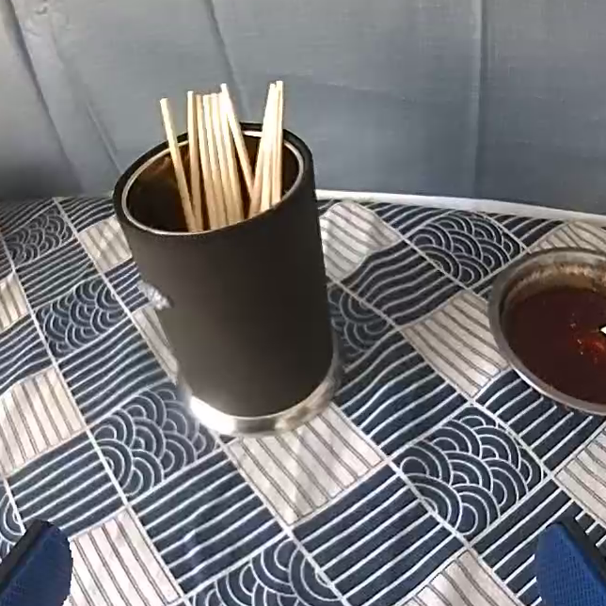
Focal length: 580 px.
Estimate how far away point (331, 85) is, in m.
0.421
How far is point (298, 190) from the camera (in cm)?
27.0
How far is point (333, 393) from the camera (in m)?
0.388
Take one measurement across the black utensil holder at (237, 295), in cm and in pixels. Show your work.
Real size ≈ 9.8 cm
Edge pixels: (148, 296), (325, 273)
Size in the image = √((325 − 148)² + (296 − 273)²) = 178 px
